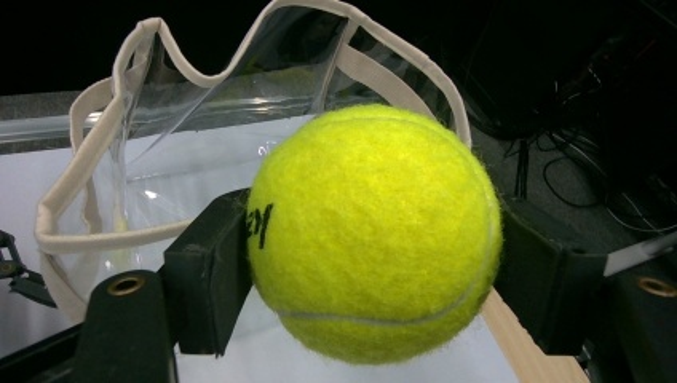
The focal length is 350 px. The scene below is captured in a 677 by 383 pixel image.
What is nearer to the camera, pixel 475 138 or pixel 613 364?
pixel 613 364

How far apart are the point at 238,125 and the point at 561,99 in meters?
1.655

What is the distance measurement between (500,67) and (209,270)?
63.58 inches

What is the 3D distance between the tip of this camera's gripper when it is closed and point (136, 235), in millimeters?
97

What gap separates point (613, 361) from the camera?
0.061 meters

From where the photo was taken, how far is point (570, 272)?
0.067 m

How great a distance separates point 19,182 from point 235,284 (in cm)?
41.8

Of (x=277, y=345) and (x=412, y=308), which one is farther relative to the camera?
(x=277, y=345)

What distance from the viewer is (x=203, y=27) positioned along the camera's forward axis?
1.029m

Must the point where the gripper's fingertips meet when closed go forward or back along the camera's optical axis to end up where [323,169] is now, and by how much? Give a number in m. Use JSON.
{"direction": "back", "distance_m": 0.036}

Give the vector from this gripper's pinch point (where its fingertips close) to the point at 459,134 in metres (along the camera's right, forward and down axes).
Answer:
(0.077, 0.134, -0.046)

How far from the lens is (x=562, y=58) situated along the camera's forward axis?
125.3cm

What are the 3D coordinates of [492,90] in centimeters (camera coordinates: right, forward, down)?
(68.8, 153.8, -44.9)

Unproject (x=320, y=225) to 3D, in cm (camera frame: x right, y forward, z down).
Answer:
(-0.4, 7.3, 0.7)

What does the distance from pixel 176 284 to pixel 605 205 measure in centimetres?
181.1

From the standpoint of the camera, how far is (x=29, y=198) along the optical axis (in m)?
0.355

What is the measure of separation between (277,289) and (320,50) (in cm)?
29.4

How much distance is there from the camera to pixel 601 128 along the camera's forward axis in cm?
165.5

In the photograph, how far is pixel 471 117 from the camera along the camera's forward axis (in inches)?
62.87

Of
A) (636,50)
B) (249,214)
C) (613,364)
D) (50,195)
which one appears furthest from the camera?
(636,50)

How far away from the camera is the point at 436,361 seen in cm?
34.6

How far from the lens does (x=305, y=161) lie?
3.10 inches

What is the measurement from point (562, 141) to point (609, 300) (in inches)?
74.23

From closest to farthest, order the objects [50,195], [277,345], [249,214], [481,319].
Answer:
[249,214]
[50,195]
[277,345]
[481,319]

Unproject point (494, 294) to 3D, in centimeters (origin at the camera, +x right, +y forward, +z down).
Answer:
(19.1, 42.3, 12.7)

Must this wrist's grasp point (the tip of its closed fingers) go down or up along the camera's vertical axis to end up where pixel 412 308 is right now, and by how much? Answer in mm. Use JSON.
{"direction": "down", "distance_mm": 18}

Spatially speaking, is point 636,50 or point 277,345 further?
point 636,50
